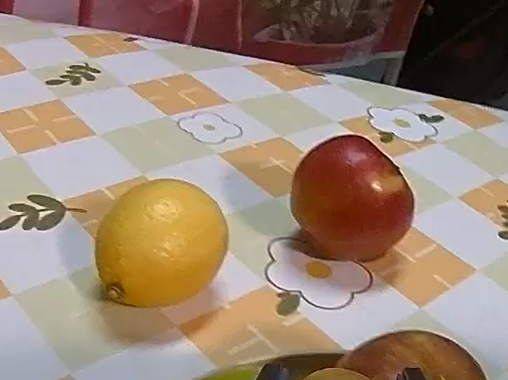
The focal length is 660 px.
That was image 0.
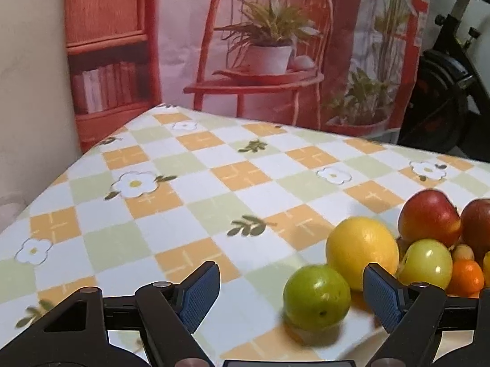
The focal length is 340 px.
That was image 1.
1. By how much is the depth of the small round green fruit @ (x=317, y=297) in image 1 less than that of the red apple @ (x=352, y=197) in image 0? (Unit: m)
0.110m.
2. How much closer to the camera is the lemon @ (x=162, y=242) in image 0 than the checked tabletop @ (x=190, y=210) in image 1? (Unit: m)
0.060m.
